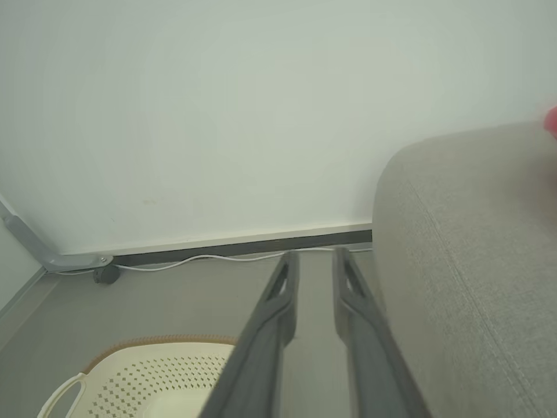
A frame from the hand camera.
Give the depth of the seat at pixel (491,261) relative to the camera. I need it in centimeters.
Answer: 22.7 cm or so.
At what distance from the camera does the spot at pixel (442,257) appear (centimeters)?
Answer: Looks like 27.0 cm.
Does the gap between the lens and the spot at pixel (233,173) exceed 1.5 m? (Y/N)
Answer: N
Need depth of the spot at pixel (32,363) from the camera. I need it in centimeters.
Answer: Its depth is about 70.8 cm.
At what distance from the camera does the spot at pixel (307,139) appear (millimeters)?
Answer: That's 659 mm.
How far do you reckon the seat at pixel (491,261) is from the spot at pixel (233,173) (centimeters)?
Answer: I'd say 59.9 cm.
